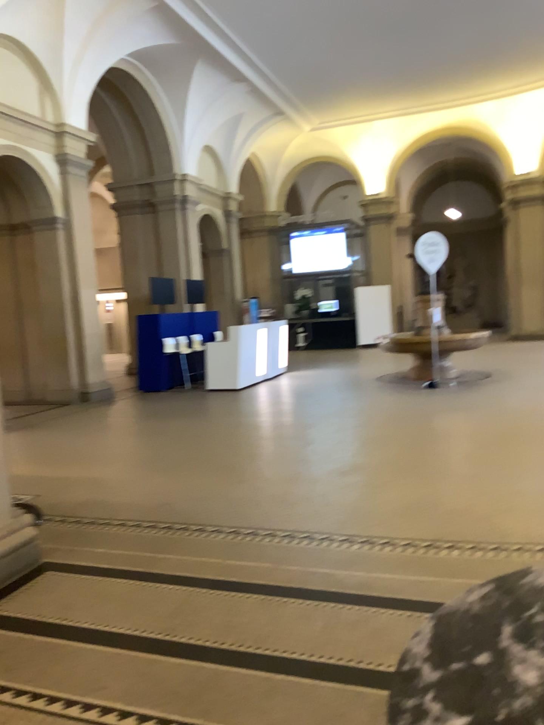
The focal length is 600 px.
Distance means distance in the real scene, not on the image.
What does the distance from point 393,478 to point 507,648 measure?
169 inches

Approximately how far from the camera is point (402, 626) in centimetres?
262

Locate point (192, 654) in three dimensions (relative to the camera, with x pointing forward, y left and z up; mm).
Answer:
(2504, 327, -1256)

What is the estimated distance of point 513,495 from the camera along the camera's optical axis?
4.11 m

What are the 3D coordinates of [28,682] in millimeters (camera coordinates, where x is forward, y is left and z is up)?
(2375, 963, -1304)

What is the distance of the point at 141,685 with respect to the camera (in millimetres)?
2326

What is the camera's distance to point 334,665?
2359 mm

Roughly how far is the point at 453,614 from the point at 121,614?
263 centimetres

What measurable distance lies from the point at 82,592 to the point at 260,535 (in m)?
1.13

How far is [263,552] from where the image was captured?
3529 millimetres

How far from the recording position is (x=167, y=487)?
482 cm

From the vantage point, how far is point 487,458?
195 inches

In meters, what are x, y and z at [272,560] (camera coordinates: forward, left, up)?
(3.41, -0.01, -1.18)

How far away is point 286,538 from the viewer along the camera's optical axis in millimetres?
3725

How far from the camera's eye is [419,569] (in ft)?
10.3
